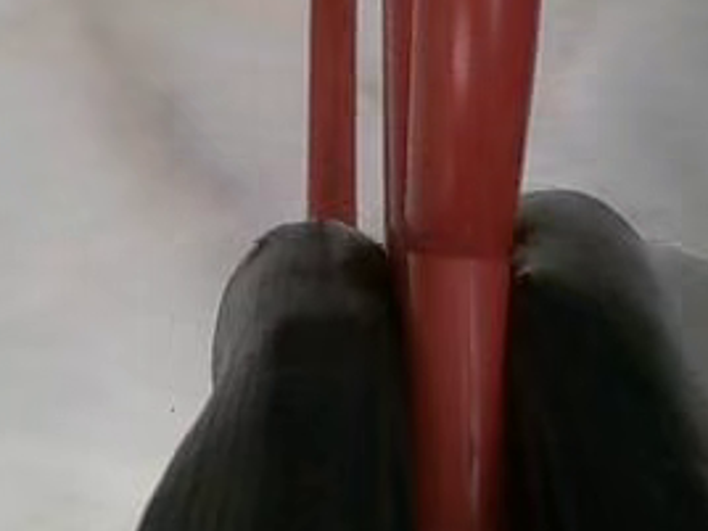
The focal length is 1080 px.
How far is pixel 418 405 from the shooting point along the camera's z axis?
69 millimetres

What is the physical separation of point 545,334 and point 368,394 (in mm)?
12

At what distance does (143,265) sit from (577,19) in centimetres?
29.2

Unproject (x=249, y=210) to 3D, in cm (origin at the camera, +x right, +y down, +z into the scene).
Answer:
(-6.1, -3.3, 62.7)

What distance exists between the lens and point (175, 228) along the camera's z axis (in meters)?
0.63

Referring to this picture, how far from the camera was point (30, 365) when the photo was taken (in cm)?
63.3

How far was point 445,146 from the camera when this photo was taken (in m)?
0.07

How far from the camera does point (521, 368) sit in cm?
6.7

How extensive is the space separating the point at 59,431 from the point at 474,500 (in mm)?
604

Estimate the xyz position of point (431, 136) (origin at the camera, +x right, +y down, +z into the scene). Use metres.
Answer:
(0.005, -0.009, 0.070)

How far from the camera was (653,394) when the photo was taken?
6.4 centimetres

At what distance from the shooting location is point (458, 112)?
0.227ft

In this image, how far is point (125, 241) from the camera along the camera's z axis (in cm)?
62.7

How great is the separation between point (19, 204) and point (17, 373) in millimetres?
100

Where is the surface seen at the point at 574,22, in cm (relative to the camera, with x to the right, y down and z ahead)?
(12.9, -14.2, 61.7)

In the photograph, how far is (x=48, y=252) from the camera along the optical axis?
626 mm

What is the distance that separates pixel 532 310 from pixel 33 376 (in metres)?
0.60

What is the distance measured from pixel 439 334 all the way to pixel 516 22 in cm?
2.1
